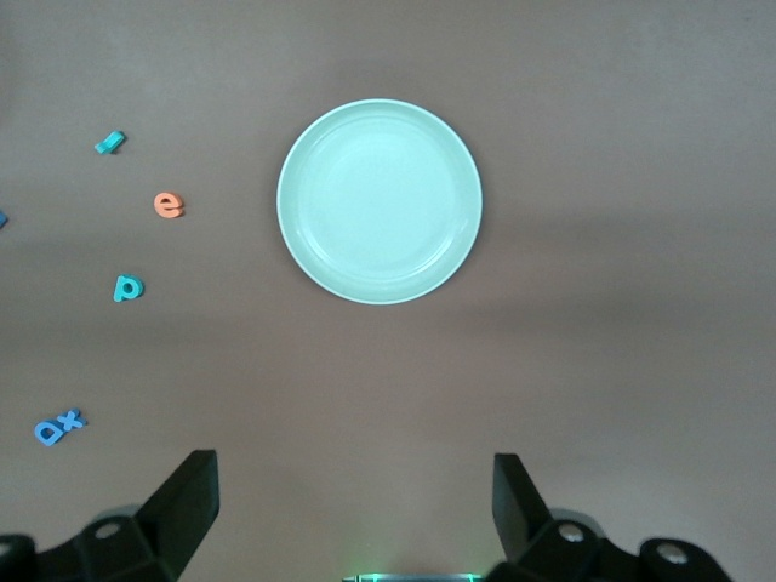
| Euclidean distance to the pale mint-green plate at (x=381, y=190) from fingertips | 34.7 centimetres. |
